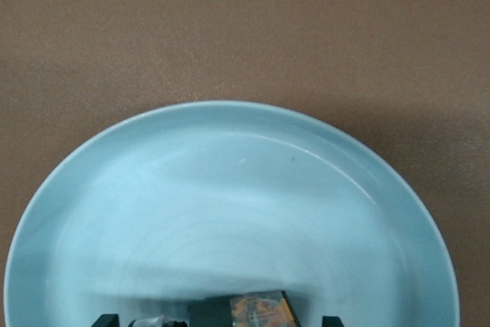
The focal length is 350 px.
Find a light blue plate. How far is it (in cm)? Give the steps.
Position in the image: (196, 200)
Endpoints: (23, 215), (455, 291)
Span in the image = sqrt((455 - 23)**2 + (291 - 215)**2) = 439 px
Actual span ~ 17.0 cm
Distance from the camera = focal length * actual span / span in the image = 350 * 17.0 / 439 = 13.6 cm
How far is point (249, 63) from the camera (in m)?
0.14
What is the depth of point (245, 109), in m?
0.12
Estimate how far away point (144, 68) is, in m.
0.14
